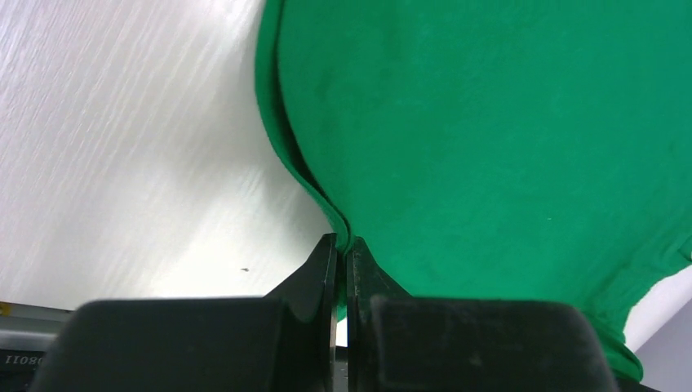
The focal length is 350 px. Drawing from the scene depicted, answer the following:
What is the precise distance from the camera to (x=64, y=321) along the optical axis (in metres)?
0.162

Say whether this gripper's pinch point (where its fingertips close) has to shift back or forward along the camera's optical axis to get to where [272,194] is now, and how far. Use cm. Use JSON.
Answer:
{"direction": "forward", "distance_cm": 2.3}

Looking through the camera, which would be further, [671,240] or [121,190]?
[671,240]

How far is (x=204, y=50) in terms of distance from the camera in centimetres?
12.9

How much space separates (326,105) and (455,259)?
16.3 cm

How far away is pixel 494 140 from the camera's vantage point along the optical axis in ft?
0.722

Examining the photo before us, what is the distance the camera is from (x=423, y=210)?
222 mm

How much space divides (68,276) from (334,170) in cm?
12.8

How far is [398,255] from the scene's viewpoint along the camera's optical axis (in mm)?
233

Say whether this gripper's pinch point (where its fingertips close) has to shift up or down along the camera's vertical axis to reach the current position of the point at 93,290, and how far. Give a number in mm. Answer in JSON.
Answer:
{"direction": "down", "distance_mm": 25}

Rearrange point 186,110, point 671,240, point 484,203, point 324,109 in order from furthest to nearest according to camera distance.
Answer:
point 671,240 → point 484,203 → point 324,109 → point 186,110

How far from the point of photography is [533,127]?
0.231 m

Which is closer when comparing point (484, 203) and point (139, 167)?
point (139, 167)

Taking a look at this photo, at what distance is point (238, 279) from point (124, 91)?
0.107 meters

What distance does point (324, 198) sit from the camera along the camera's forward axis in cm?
18.3

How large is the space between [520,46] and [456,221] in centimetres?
11.3

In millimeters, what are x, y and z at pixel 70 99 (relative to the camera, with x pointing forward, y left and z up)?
(121, 95, 34)

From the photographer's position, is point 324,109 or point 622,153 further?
point 622,153

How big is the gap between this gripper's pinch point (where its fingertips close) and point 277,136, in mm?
54

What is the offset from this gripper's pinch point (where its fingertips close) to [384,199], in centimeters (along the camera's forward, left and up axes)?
(5.5, -2.6, 1.7)

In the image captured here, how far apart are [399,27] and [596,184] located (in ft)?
0.807

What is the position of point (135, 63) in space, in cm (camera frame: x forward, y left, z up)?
(12.3, 7.4, 4.7)

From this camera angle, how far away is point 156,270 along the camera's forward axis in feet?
0.552

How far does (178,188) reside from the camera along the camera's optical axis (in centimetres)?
15.2

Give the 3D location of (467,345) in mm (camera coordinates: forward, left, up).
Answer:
(31, -11, -13)

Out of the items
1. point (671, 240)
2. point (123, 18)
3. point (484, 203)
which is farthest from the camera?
point (671, 240)

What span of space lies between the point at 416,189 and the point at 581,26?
0.449ft
